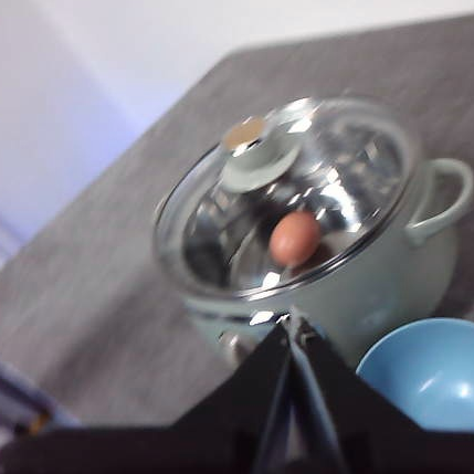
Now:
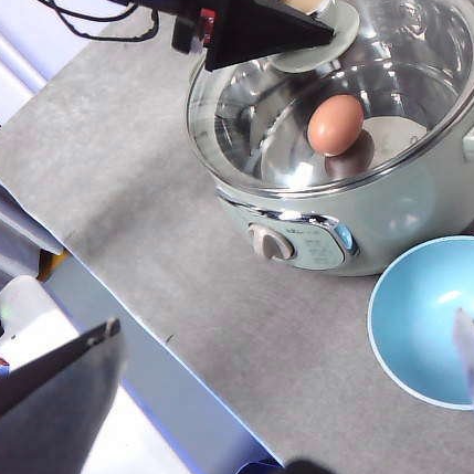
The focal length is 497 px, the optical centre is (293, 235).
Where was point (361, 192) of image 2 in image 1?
[322, 284]
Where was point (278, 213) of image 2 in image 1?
[248, 318]
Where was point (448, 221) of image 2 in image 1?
[411, 310]
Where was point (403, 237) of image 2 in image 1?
[371, 329]
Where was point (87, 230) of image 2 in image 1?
[62, 375]
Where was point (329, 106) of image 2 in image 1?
[287, 222]
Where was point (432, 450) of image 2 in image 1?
out of view
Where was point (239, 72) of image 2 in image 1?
[204, 203]
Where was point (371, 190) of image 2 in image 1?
[331, 282]
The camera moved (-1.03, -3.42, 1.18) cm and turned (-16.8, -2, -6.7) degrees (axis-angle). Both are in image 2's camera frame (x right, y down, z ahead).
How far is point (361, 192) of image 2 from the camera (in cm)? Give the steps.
Match in image 1: (322, 284)
Lens distortion: small
With the camera's turn undone = (322, 284) rotated by (16.8, 2, 6.7) degrees = (343, 141)
Disparity in y = 141 - 192 = -51 px
Pixels from centre = 141 - 235 = -94 px
Depth = (focal length × move down - pixels from centre × move ahead) / disparity = (497 × (-3.42) - (-94) × 1.18) / (-51) = (-1699.74 - (-110.92)) / (-51) = -1588.82 / (-51) = 31.2 cm
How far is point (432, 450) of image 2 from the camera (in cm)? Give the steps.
Match in image 1: out of view, so can't triangulate
Estimated depth ≈ 34.5 cm
